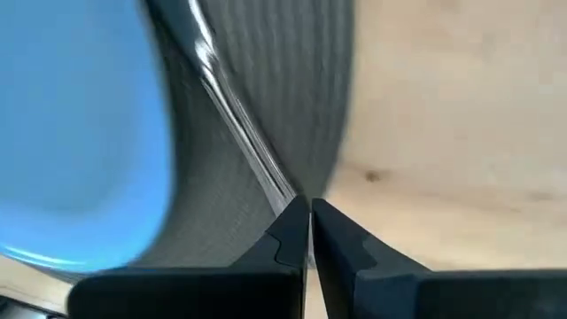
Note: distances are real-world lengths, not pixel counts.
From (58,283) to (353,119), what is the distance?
0.30m

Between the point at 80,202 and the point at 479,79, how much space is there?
0.21 meters

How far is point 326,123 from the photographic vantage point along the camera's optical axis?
11.2 centimetres

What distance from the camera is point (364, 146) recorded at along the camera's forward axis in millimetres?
114

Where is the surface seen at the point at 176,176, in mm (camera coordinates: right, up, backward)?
(-54, -8, -144)

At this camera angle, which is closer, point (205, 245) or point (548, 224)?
point (548, 224)

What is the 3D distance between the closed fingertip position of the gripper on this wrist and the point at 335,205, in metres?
0.03

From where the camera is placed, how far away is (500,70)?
8.9 cm

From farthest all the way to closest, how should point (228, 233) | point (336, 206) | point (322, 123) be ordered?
1. point (228, 233)
2. point (336, 206)
3. point (322, 123)

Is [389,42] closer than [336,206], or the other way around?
[389,42]

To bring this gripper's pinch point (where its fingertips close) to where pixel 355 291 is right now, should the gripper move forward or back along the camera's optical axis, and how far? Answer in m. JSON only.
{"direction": "back", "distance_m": 0.050}

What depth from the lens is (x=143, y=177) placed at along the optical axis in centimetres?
15.0

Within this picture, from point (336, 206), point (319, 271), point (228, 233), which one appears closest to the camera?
point (319, 271)

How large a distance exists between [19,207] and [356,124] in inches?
8.54

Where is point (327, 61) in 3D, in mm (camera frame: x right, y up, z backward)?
(15, 34, -99)

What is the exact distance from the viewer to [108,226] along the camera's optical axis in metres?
0.17

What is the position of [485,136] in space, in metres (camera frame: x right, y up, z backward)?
(0.071, 0.009, -0.101)

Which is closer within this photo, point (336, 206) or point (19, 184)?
point (336, 206)

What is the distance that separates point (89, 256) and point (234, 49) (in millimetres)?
167

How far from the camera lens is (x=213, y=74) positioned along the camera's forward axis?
0.11 metres

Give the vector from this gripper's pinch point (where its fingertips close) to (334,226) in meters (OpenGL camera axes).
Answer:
(0.003, 0.001, 0.031)

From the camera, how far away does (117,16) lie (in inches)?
4.25

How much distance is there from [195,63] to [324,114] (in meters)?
0.05

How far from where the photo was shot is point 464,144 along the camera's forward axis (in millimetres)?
104

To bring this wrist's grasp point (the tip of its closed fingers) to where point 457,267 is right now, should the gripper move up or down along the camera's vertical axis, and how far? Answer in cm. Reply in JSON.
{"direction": "down", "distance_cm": 3.4}

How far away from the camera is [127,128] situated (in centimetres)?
13.6

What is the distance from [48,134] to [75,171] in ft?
0.08
